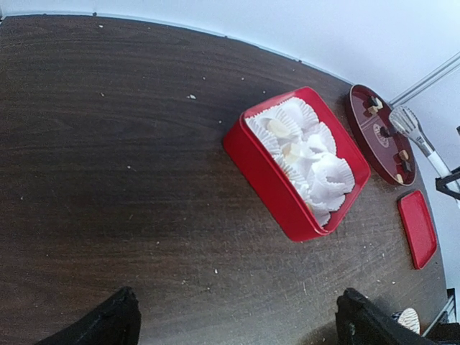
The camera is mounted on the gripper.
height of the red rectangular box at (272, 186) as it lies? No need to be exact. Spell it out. Two inches
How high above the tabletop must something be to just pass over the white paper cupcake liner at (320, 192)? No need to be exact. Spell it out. One inch
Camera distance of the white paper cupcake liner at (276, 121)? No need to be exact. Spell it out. Fourteen inches
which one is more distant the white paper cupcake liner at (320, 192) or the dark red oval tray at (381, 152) The dark red oval tray
